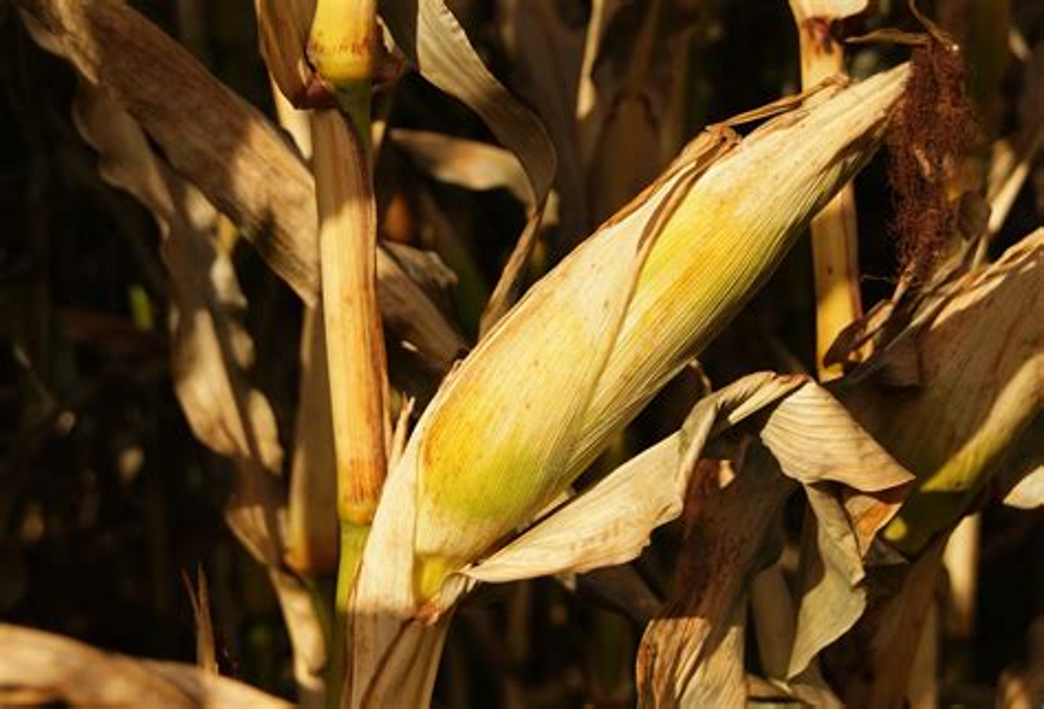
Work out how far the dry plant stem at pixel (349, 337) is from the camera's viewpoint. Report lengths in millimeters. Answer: about 947 millimeters
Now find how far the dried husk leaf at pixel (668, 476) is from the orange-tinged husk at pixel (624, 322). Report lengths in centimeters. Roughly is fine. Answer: about 6 centimeters
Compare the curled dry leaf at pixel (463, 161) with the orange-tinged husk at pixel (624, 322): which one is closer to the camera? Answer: the orange-tinged husk
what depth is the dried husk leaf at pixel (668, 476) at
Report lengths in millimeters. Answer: about 947 millimeters
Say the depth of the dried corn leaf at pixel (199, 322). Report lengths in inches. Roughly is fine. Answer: about 47 inches
